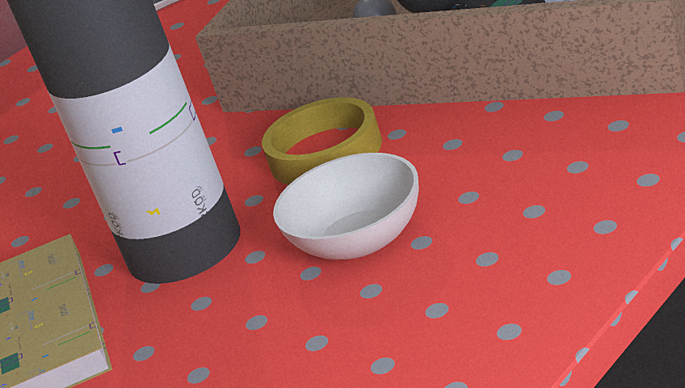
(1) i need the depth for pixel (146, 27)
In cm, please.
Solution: 84.4 centimeters
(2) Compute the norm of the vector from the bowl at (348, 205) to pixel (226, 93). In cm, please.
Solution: 23.6 centimeters
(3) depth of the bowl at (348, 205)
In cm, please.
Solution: 92.4 centimeters
